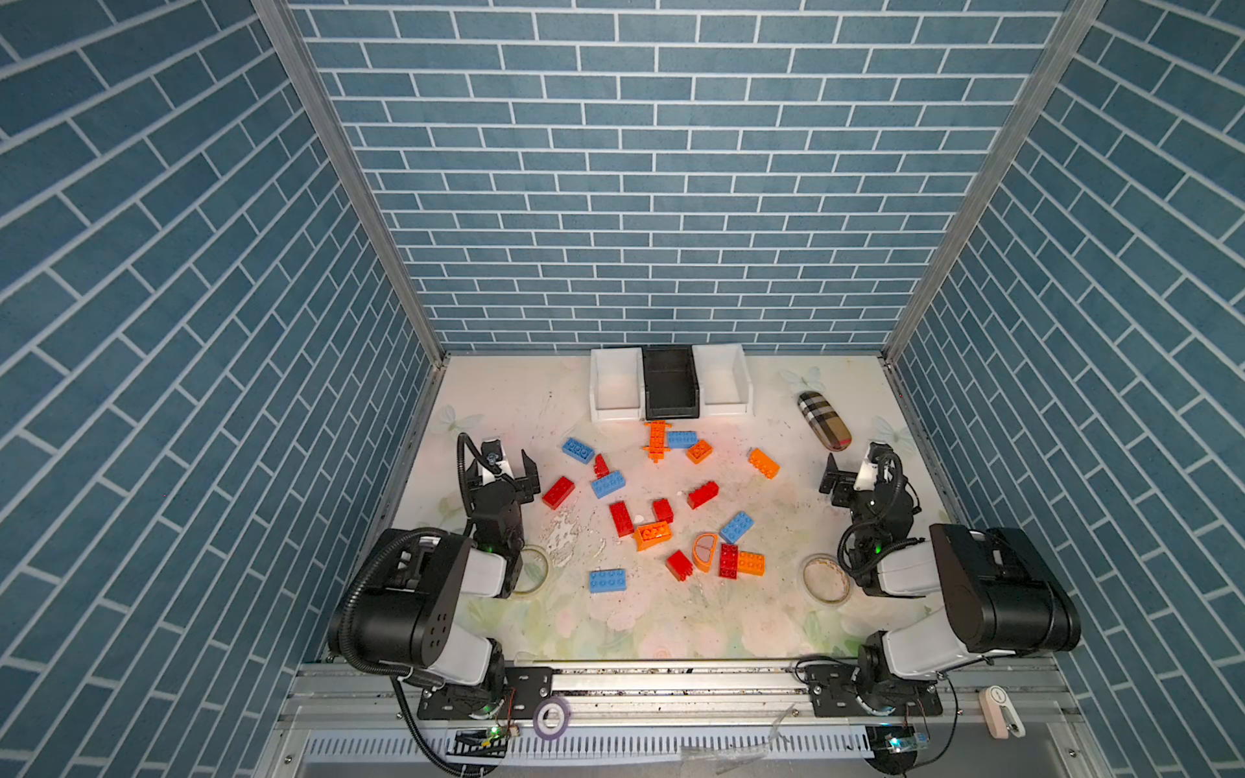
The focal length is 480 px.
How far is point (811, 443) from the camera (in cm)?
108.5
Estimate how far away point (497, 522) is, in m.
0.683
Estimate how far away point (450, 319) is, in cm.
119.0
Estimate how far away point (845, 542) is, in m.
0.770
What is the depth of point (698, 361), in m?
1.126
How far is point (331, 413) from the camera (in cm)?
85.1
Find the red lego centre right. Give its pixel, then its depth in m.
(705, 494), 0.963 m
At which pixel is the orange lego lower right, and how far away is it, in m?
(753, 563), 0.870 m
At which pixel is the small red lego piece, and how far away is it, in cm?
(602, 469), 98.1 cm
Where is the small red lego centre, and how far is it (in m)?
(661, 509), 0.934 m
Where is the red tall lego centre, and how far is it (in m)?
(620, 517), 0.929 m
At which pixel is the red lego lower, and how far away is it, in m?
(681, 566), 0.866 m
